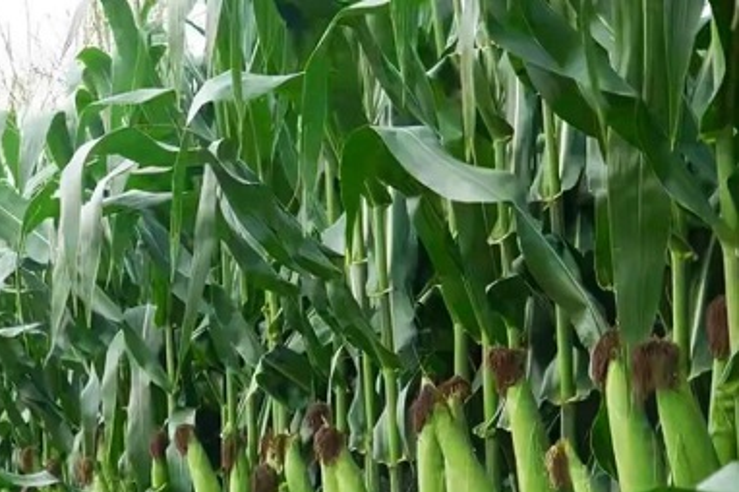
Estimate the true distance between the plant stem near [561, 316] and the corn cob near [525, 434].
The distance is about 0.18 m.

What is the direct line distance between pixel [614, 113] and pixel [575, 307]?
Around 0.37 m, point to point.

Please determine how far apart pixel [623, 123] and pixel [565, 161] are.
It's about 0.45 m.

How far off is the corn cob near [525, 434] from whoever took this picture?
About 3.16 m from the camera.

